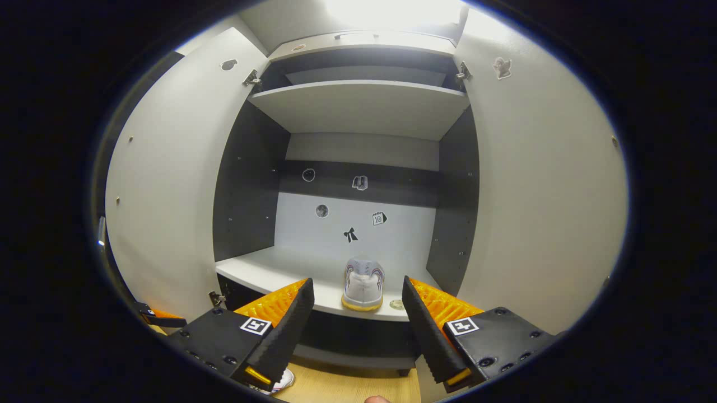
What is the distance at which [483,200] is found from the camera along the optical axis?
21.4 cm

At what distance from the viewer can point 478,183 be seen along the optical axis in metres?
0.249

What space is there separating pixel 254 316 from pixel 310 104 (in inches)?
17.84

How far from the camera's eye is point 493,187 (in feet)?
0.621

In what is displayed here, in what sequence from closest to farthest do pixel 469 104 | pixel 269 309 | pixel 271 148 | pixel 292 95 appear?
1. pixel 269 309
2. pixel 469 104
3. pixel 292 95
4. pixel 271 148

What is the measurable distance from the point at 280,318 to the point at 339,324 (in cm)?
40.6

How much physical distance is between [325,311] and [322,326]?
206 millimetres

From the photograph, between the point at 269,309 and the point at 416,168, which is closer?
the point at 269,309

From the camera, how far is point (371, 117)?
405 mm

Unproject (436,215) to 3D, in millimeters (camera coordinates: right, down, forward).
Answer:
(218, 32, 479)

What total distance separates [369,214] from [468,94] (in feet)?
1.391

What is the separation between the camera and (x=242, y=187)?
14.47 inches

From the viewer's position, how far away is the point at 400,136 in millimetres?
503

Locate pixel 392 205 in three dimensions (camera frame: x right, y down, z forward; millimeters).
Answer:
(93, -2, 500)

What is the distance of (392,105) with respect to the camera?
33.7cm

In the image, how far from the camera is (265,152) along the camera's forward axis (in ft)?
1.424

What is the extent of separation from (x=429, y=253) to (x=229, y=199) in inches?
21.77

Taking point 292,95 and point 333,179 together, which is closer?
point 292,95

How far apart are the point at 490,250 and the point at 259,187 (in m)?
0.528

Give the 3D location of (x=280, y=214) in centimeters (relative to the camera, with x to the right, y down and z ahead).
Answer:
(-25.3, 3.2, 53.7)

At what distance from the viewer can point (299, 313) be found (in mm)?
97

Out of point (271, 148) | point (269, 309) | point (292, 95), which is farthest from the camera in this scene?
point (271, 148)

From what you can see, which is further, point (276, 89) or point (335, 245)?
point (335, 245)
